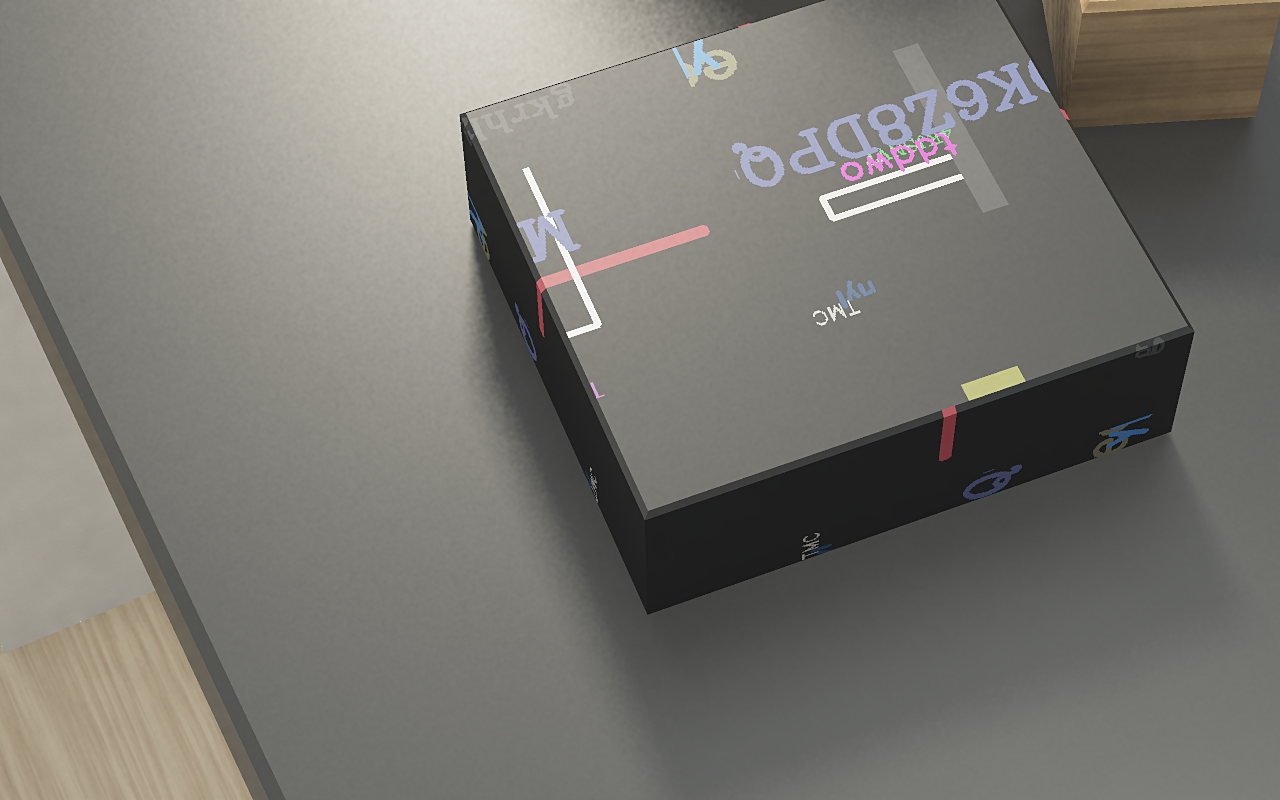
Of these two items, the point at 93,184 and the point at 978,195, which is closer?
the point at 978,195

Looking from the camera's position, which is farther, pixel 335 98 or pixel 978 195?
pixel 335 98

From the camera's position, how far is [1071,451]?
1.532 ft

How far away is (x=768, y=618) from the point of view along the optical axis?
18.06 inches

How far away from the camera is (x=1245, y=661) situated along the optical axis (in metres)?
0.454

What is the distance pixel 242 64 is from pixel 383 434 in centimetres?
7.7

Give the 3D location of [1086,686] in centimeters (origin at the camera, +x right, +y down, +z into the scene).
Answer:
(6.4, 4.1, 45.2)

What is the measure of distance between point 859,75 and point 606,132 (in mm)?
40

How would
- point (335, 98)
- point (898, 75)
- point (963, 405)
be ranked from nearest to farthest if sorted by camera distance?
point (963, 405) < point (898, 75) < point (335, 98)

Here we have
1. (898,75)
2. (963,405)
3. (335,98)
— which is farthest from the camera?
(335,98)

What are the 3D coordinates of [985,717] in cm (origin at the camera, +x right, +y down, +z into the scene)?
(4.9, 4.5, 44.9)

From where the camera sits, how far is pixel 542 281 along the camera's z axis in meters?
0.457

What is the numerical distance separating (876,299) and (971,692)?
0.190ft

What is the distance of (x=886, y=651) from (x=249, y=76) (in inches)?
5.75

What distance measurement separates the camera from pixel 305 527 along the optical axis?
46.8 centimetres

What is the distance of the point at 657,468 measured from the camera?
43.9 cm

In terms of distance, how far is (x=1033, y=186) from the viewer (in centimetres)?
46.5

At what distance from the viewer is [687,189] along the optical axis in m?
0.466

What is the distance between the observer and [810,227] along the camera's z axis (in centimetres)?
46.2

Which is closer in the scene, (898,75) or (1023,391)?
(1023,391)

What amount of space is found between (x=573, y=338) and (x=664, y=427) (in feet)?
0.066

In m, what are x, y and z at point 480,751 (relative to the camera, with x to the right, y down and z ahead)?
(-0.023, 0.050, 0.448)

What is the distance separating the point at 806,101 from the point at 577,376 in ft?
0.193
